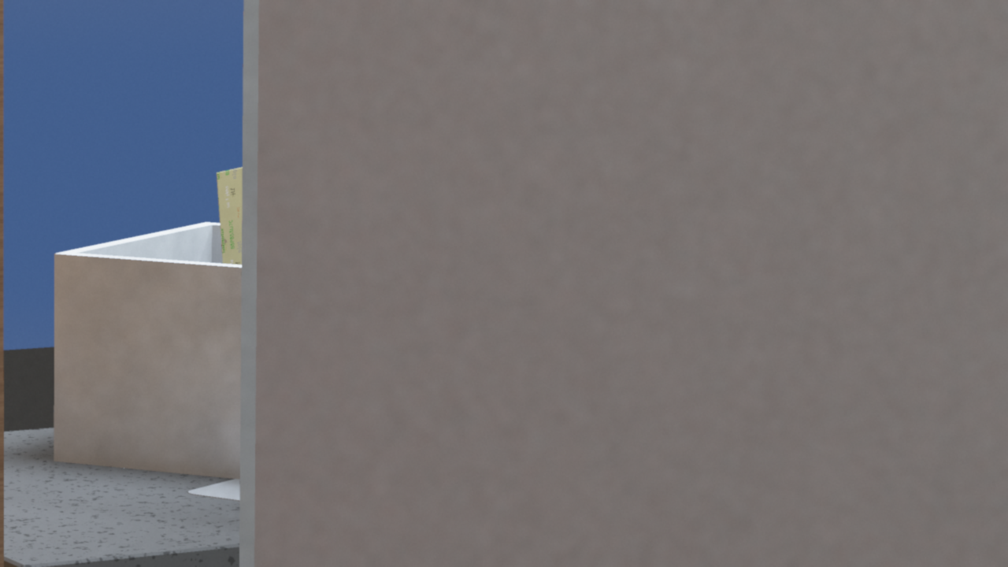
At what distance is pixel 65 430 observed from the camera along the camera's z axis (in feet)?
10.112

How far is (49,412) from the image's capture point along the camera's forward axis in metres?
7.017

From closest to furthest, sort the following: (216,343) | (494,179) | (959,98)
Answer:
1. (494,179)
2. (959,98)
3. (216,343)

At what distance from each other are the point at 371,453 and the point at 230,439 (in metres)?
0.646

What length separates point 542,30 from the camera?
2420 millimetres

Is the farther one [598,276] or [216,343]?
[216,343]

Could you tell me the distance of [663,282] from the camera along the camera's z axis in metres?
2.492

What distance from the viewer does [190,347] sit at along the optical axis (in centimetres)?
302.7

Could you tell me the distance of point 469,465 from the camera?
2430 mm

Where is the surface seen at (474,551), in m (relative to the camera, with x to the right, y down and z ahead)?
(-0.019, 0.172, 2.439)

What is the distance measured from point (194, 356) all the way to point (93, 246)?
0.155 m

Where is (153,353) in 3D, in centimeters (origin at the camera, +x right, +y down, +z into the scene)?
(-28.0, 5.6, 304.1)

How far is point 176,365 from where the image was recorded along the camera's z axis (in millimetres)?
3034

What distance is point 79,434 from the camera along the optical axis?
3.077 m

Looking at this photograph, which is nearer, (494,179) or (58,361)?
(494,179)

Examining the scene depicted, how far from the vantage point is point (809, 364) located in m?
2.562

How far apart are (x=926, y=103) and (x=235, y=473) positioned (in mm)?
719

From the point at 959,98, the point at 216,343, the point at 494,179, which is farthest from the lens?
the point at 216,343

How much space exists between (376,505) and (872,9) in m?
0.488

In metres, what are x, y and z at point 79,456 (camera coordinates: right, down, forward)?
(-0.344, 0.140, 3.080)

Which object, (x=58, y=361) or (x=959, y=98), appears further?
(x=58, y=361)

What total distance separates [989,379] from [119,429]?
2.532 feet

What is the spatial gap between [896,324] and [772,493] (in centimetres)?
14.9
